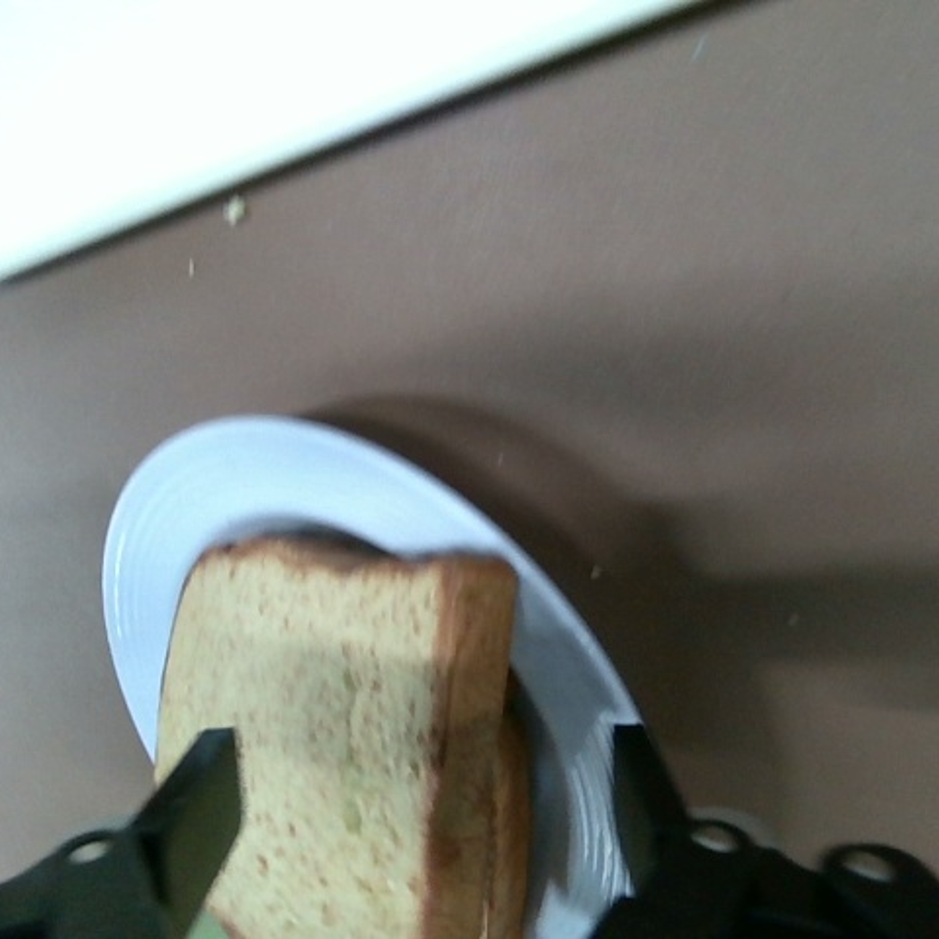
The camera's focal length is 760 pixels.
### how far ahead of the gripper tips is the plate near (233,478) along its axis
About 2.6 inches.

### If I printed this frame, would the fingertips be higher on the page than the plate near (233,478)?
No.

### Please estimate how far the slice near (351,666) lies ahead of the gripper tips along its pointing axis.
About 0.8 inches.

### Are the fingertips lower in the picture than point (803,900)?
No.

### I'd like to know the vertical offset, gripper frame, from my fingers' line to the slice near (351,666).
Up by 0.4 inches.

